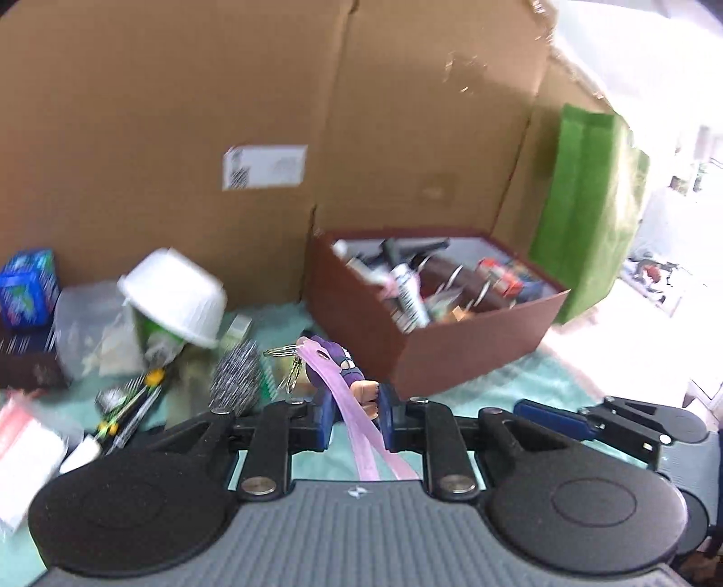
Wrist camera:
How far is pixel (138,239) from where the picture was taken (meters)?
The camera is 0.278 metres from pixel (138,239).
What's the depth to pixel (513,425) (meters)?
Pixel (513,425) sits about 0.083 metres away.
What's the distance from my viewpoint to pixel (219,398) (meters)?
Maybe 0.250 metres.
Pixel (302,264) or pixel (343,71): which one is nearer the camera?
Pixel (343,71) sits closer.
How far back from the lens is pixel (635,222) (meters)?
Estimated at 0.518 metres.
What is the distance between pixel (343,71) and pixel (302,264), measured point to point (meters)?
Somewhere around 0.228 metres.
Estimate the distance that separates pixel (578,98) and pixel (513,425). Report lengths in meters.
Best guess: 0.687 metres.
